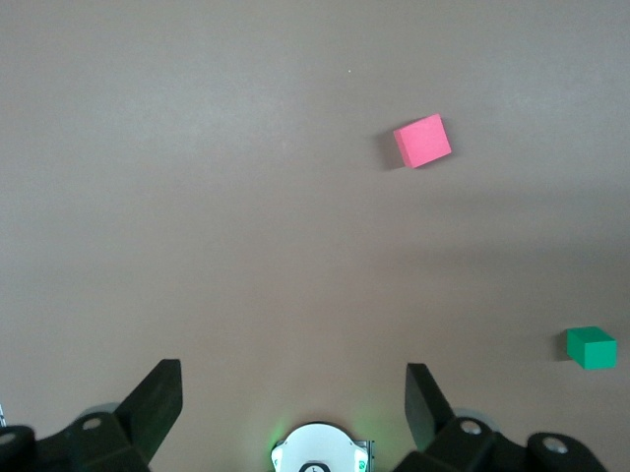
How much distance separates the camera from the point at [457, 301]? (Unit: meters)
0.664
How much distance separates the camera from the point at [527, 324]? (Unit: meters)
0.666
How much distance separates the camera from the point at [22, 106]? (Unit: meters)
0.625
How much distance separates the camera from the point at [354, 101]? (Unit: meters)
0.595
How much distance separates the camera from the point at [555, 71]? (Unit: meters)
0.568
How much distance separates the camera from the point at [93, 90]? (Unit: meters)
0.613
